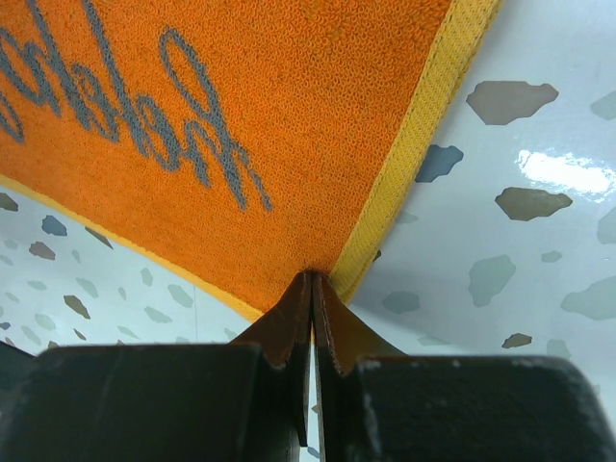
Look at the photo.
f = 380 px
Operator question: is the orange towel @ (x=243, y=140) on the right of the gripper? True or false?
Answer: false
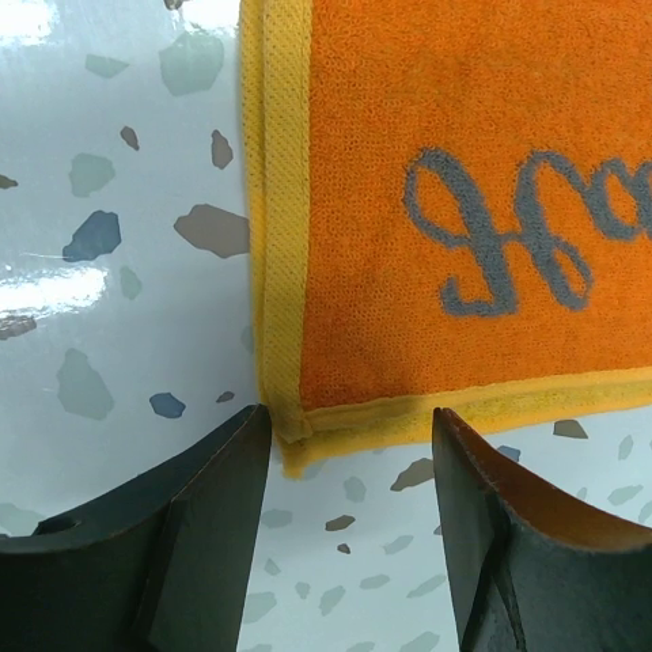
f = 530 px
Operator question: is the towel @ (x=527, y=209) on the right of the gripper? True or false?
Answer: true
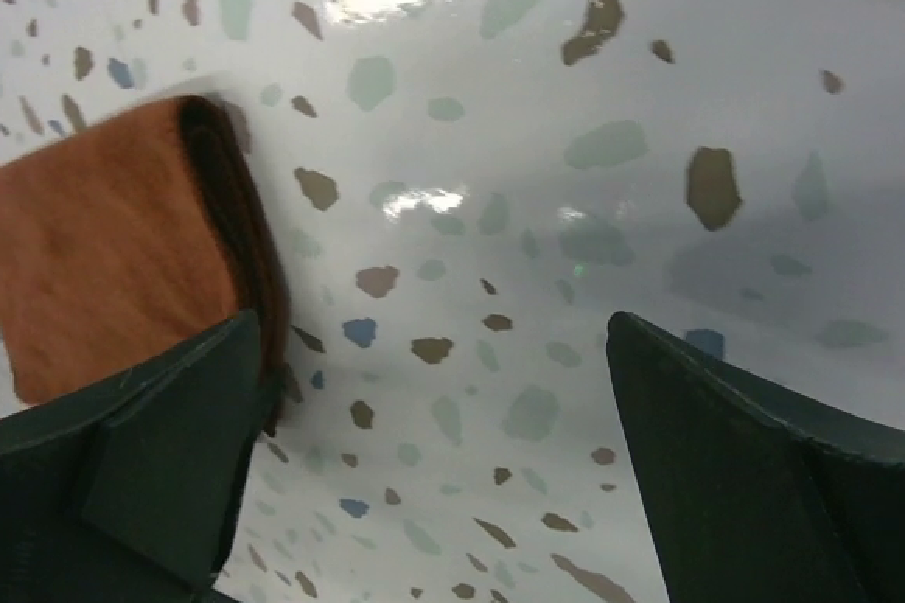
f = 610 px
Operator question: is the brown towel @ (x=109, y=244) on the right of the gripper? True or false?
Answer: false
